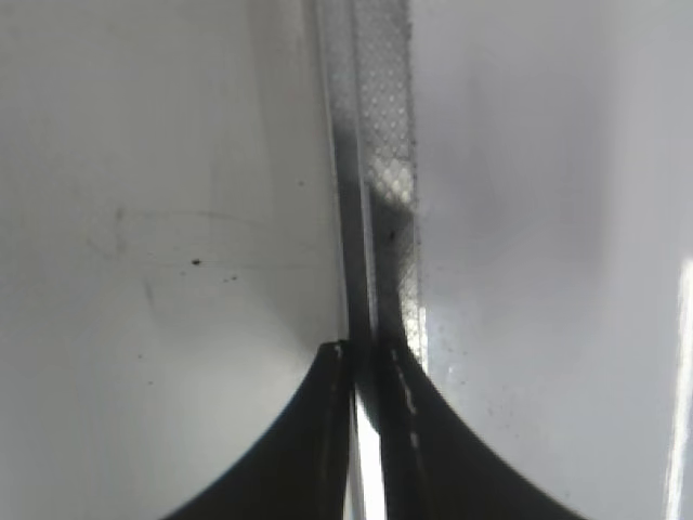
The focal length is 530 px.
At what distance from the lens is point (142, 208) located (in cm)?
11.4

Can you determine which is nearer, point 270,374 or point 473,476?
point 473,476

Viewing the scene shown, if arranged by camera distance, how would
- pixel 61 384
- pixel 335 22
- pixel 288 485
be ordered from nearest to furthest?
1. pixel 288 485
2. pixel 335 22
3. pixel 61 384

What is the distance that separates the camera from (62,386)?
125mm

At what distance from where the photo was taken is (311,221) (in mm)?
119

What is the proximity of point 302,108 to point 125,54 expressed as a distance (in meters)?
0.036

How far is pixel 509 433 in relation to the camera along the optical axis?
13.8 cm

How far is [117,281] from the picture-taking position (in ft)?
0.389

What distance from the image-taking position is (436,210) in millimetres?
119

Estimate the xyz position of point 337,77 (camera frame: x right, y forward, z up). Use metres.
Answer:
(-0.002, 0.109, 0.034)

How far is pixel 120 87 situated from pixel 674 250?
0.128 meters

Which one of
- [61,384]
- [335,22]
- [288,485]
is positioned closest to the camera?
[288,485]

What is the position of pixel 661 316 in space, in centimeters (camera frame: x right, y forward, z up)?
(7.7, 13.2, -1.8)

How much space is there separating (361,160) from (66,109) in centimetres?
6.0

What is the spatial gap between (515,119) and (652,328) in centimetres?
6.5

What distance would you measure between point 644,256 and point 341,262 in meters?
0.072

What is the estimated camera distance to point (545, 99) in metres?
0.113

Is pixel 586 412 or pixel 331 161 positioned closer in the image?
pixel 331 161

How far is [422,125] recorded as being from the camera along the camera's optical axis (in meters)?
0.113

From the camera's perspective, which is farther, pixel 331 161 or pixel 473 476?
pixel 331 161

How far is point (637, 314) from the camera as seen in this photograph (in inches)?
5.19

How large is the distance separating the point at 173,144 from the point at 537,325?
0.094 metres

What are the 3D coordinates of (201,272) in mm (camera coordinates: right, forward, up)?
(-33, 121, -7)
